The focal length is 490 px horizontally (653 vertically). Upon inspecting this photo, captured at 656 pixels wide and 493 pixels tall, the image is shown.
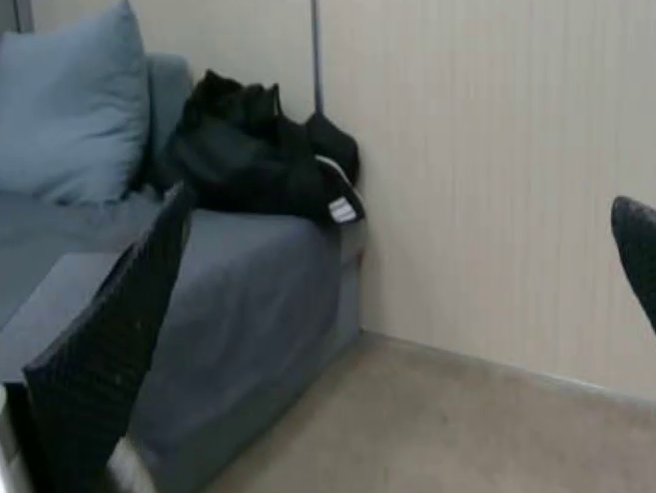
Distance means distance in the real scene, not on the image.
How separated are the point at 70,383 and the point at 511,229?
1016mm

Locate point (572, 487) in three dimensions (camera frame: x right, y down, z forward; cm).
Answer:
(39.0, 28.9, 75.8)

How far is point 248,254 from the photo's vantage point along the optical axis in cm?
83.7

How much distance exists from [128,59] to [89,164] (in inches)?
8.42

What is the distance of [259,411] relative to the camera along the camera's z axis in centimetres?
90.0

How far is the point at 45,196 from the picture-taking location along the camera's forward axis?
48.68 inches

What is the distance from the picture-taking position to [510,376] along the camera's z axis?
1037 mm

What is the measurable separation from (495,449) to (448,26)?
0.630m

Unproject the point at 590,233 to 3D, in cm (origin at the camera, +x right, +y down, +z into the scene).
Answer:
(51.4, -1.8, 91.7)

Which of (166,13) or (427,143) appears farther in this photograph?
(166,13)

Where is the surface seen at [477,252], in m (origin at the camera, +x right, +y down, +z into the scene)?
(0.328, 0.011, 1.050)

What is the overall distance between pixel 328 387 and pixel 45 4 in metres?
1.452

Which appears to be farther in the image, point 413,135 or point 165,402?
point 413,135

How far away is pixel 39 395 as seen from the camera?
0.075 metres

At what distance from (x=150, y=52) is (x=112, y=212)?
0.535m

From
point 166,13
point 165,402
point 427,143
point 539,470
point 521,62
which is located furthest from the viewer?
point 166,13

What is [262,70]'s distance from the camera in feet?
4.169

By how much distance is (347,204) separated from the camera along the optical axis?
3.473 ft

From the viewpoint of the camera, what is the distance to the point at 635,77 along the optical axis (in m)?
0.828

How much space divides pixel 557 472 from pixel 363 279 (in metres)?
0.566

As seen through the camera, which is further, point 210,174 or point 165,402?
point 210,174

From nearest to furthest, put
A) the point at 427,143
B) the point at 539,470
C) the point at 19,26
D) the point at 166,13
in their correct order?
1. the point at 539,470
2. the point at 427,143
3. the point at 166,13
4. the point at 19,26

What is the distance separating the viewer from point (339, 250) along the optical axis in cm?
105.0
